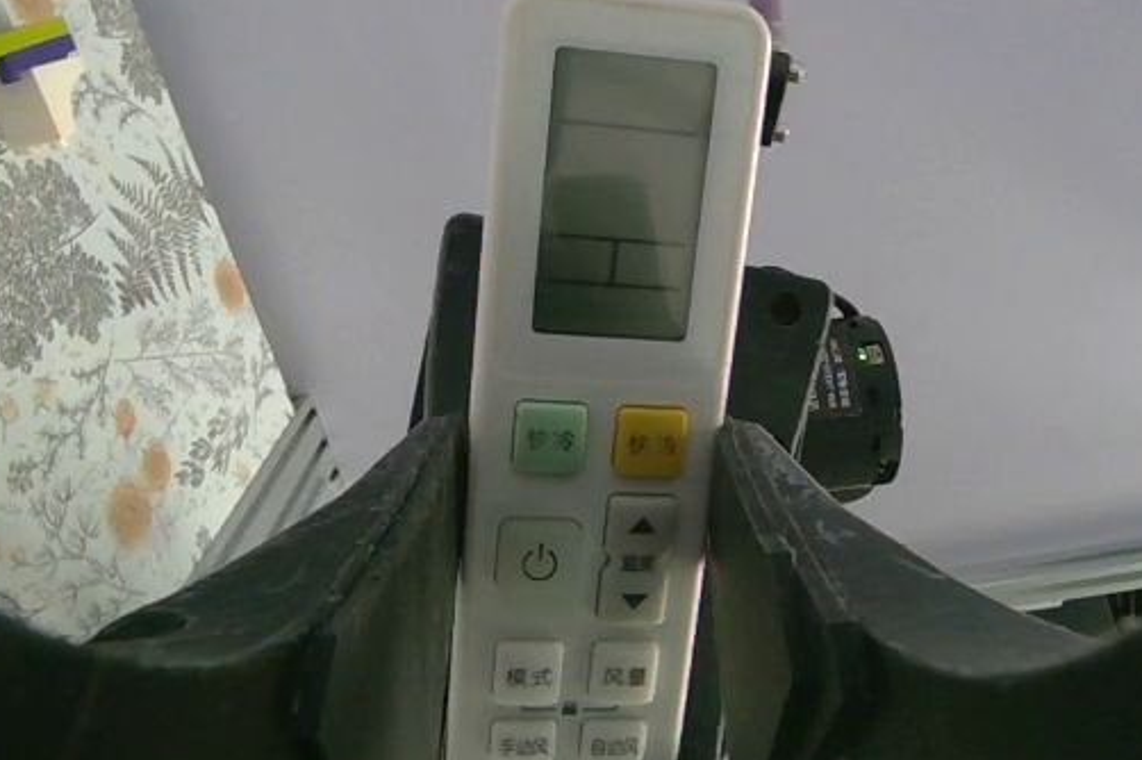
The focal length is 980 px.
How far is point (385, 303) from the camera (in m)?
0.79
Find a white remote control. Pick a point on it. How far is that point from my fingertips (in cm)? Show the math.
Where the fingertips would meet: at (597, 441), depth ≈ 14.9 cm
White remote control: at (631, 62), depth ≈ 12.5 cm
Ahead = object depth - fingertip depth = 12.5 - 14.9 = -2.4 cm
Right of the fingertips ≈ 0.5 cm
Down from the fingertips ≈ -5.1 cm
Straight-line distance = √(ahead² + right² + down²) = √((-2.4)² + 0.5² + (-5.1)²) = 5.7 cm
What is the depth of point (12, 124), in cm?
51.3
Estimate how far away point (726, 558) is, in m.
0.13
